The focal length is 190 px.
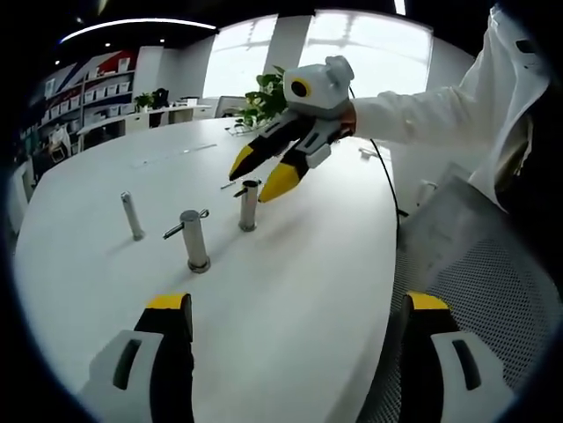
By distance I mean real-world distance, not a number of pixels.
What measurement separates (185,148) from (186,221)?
47.7 cm

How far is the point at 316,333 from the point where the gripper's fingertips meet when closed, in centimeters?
6.2

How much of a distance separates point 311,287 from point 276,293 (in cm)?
4.0

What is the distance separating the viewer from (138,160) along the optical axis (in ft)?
1.206

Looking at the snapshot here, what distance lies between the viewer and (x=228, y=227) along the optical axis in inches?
9.56

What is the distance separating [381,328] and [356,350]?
0.137 ft

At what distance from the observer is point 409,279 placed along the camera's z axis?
0.739ft

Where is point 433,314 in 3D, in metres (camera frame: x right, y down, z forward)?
(0.069, 0.049, 0.063)

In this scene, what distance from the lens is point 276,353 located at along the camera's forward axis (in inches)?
4.91

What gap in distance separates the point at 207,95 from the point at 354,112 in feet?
14.372

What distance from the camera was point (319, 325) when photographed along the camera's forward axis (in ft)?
0.508

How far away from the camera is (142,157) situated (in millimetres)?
392

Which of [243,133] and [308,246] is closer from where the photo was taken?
[308,246]

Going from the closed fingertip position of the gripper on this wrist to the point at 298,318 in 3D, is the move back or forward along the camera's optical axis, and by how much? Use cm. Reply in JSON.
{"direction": "forward", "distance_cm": 4.3}

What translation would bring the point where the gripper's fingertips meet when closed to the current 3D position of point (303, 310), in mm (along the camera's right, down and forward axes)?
(7, 35, 51)

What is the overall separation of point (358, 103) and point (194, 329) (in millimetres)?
337

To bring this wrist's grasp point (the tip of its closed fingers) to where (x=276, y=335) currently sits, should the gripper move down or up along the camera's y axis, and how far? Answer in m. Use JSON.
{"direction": "down", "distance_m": 0.047}

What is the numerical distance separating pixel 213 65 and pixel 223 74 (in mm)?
497

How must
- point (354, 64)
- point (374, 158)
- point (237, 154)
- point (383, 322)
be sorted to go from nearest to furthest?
point (383, 322)
point (237, 154)
point (374, 158)
point (354, 64)

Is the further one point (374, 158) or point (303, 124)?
point (374, 158)

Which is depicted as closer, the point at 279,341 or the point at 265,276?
the point at 279,341

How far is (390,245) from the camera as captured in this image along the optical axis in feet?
0.941

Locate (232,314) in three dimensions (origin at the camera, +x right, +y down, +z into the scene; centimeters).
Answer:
(-5.6, 9.0, 14.7)

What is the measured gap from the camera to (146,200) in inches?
9.67

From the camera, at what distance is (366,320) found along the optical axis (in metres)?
0.165

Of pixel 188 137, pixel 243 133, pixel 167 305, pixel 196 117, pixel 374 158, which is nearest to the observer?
pixel 167 305

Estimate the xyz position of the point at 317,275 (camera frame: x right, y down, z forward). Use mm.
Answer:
(28, 70, 208)
